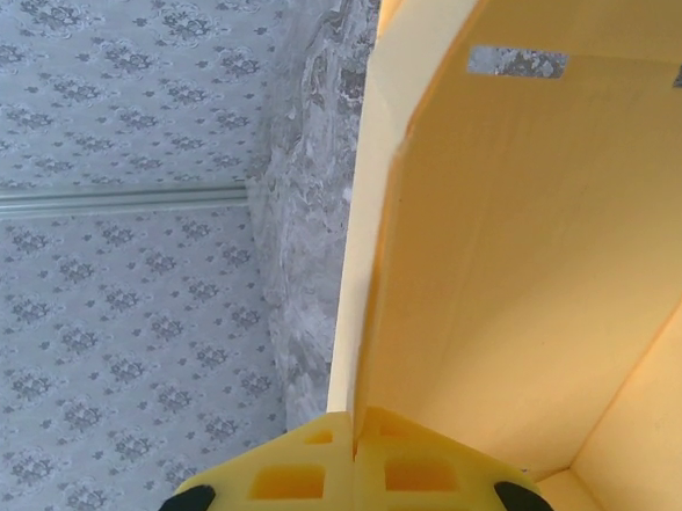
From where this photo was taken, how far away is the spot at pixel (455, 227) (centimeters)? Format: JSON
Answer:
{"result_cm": 11.2}
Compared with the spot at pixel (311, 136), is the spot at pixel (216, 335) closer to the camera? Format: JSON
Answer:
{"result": false}
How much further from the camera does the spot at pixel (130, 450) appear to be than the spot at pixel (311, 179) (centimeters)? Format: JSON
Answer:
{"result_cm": 21.7}
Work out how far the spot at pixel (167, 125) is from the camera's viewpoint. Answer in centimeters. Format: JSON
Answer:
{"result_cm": 66.0}
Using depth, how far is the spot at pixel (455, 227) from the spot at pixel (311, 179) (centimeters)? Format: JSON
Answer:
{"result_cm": 35.6}
